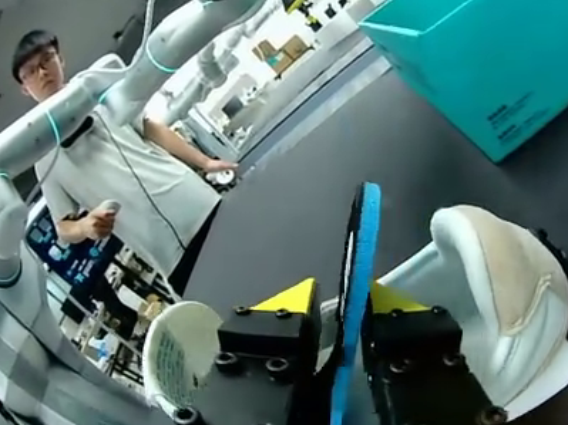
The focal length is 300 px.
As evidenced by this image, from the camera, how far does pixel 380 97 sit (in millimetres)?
524

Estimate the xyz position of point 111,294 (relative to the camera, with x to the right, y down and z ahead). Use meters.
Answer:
(-2.133, 1.054, 3.137)

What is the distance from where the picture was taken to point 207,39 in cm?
45.6

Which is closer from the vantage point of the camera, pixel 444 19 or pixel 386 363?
pixel 386 363

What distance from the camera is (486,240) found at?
0.274 feet

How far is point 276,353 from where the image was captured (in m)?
0.076

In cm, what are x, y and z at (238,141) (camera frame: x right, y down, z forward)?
(-43.4, -64.4, 270.4)

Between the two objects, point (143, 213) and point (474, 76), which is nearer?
point (474, 76)

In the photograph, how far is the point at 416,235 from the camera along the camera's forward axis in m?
0.253

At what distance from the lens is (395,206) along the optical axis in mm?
302

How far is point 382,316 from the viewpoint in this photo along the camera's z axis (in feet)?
0.277

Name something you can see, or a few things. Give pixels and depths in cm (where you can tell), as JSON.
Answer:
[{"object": "thin blue insole", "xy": [360, 239]}, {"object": "shoe", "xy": [500, 292], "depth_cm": 7.8}]

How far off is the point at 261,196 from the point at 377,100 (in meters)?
0.339

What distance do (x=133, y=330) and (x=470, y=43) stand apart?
402.5 centimetres

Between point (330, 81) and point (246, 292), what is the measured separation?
0.865 meters

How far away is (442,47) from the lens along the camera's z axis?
0.163 metres

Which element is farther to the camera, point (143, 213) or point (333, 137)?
point (143, 213)
